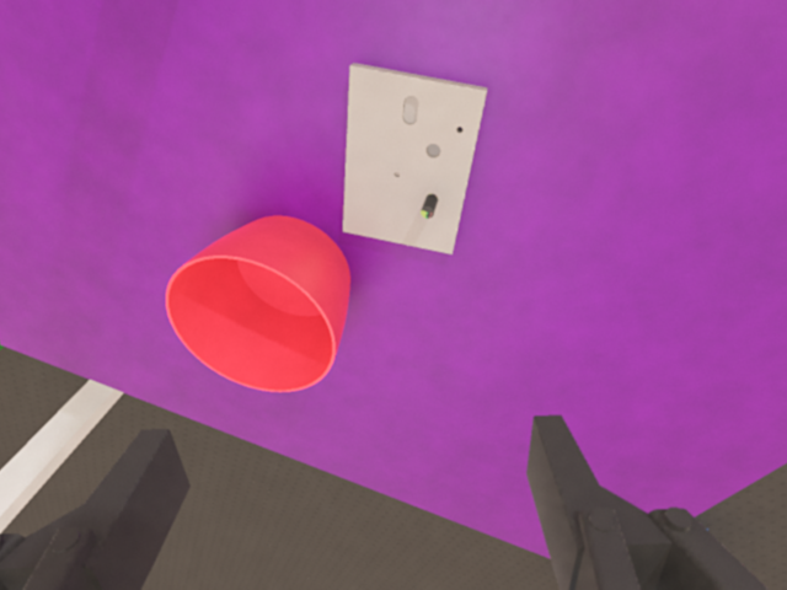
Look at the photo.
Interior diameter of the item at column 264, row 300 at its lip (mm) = 176
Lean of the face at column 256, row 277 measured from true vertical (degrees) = 90
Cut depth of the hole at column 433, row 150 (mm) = 7
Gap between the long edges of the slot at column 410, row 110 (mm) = 14
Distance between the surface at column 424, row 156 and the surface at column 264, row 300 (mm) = 294
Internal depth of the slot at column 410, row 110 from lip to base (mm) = 5
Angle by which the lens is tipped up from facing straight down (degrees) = 39
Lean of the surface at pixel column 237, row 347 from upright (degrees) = 7
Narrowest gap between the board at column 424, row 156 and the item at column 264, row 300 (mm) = 23
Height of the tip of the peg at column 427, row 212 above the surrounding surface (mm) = 29
